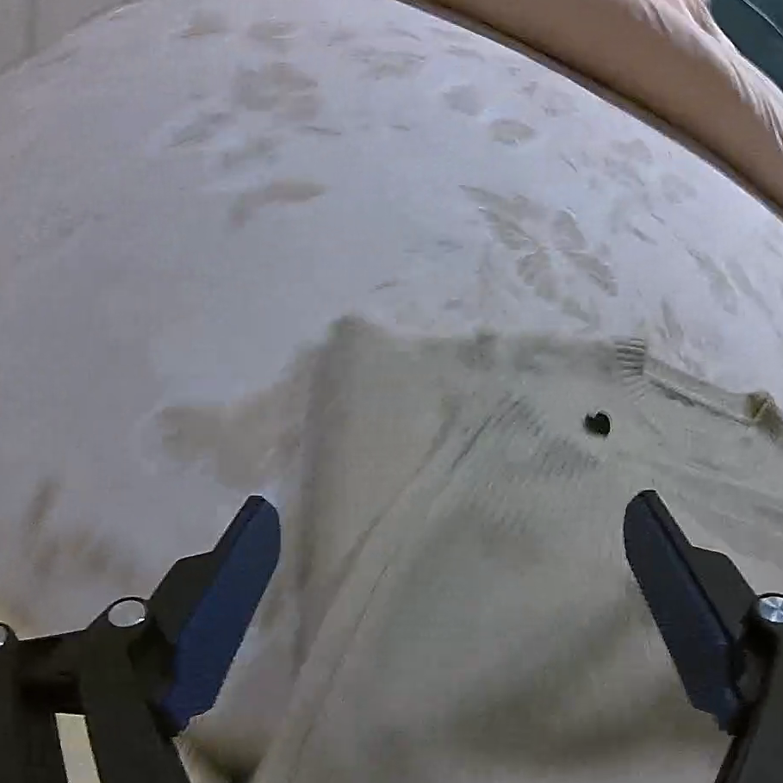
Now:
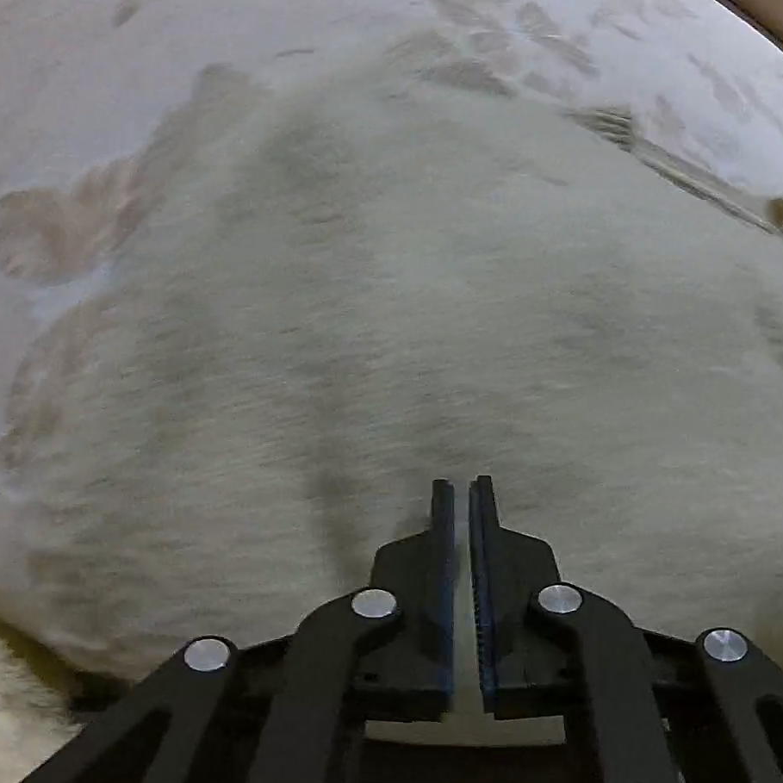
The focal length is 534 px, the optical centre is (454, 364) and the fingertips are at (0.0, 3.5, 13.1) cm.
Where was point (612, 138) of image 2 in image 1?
[629, 366]
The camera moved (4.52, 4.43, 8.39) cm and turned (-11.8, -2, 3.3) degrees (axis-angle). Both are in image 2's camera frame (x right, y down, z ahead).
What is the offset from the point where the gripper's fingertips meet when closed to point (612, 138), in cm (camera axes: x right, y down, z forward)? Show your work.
Match in image 1: (629, 366)
Lens distortion: too large to triangulate
Estimated depth ≈ 26.0 cm
Right of the camera ≈ 8.5 cm
Down from the camera ≈ -12.2 cm
From the fingertips = (right, down, depth) - fingertips = (8.5, -12.2, 26.0) - (0.0, 3.5, 13.1) = (8.5, -15.7, 12.9) cm
Between the fingers? no
